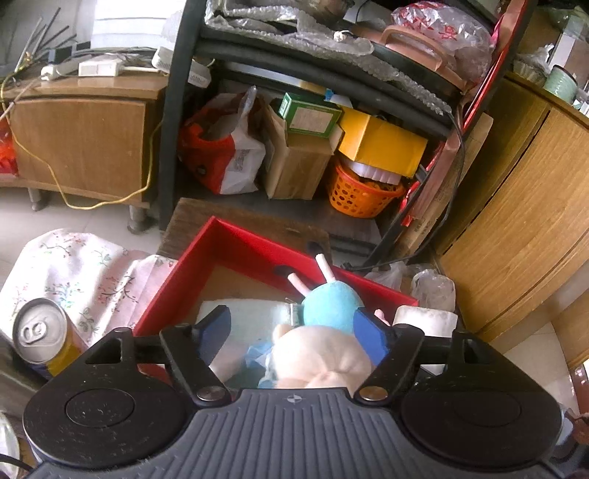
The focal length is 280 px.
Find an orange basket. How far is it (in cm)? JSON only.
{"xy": [354, 198], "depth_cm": 69.4}
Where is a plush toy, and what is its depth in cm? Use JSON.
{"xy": [309, 356], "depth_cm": 18.4}
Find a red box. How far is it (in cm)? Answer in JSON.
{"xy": [221, 243], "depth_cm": 32.9}
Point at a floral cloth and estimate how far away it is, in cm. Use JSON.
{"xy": [105, 285], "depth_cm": 26.7}
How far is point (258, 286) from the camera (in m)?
0.35
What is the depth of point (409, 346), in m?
0.08
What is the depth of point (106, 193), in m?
0.51
